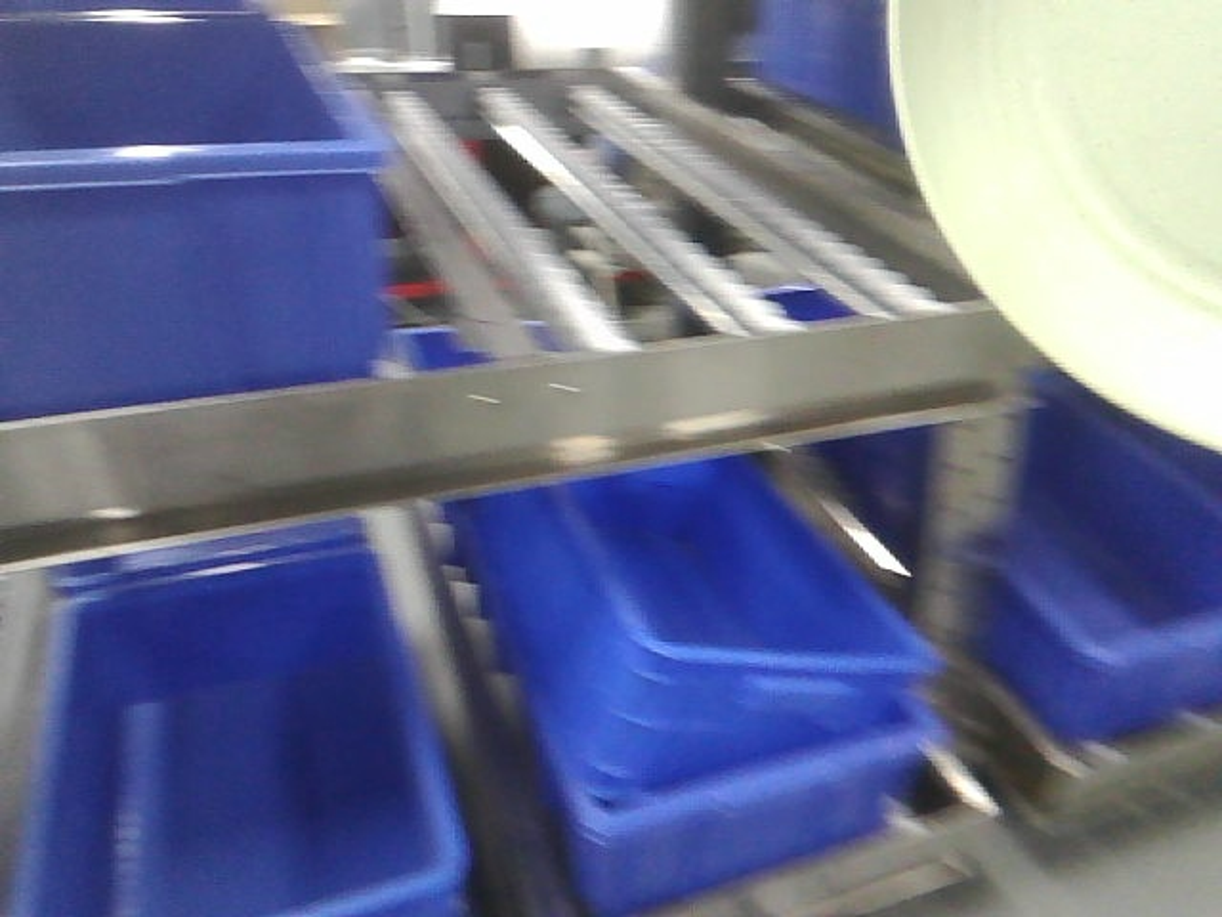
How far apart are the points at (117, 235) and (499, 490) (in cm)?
52.3
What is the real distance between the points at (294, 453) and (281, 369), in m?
0.057
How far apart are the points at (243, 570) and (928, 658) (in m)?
0.821
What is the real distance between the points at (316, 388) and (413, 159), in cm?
65.1
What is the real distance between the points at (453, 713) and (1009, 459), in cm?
96.3
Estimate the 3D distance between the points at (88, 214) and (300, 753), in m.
0.670
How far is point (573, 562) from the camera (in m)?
0.834
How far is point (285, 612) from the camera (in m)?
1.081
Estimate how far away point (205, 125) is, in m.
0.922
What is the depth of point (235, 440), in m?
0.605
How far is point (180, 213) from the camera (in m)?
0.537
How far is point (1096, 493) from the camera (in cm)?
130.1
